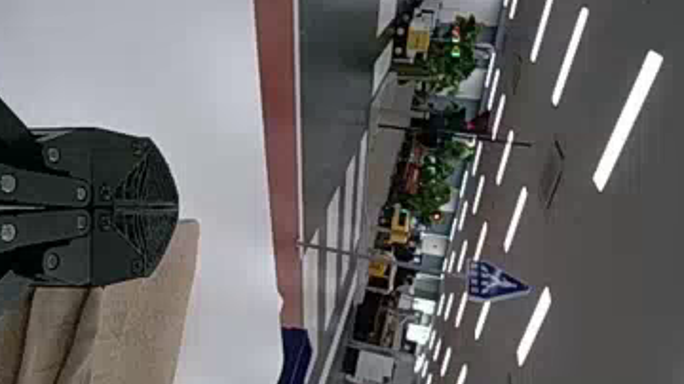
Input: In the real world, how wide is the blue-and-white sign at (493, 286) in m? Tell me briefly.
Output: It's about 0.45 metres across.
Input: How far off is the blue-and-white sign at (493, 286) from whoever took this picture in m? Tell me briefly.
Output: Approximately 3.29 metres.
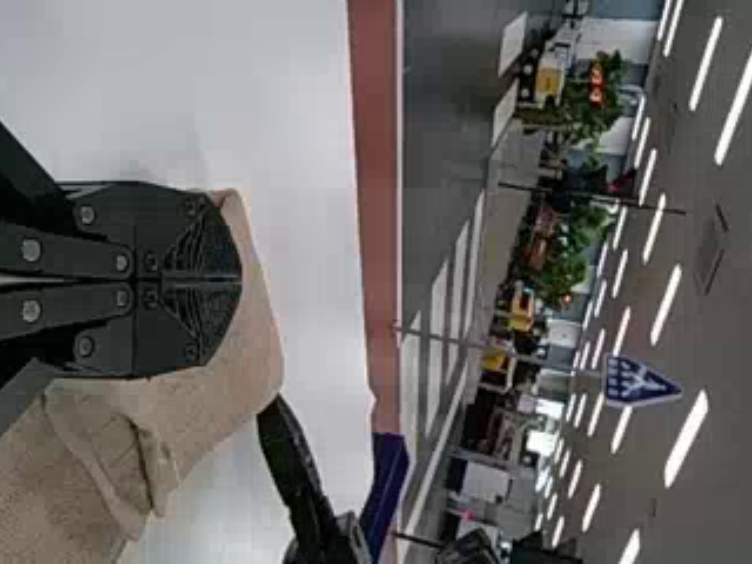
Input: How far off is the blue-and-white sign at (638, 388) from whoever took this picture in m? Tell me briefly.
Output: Approximately 3.27 metres.
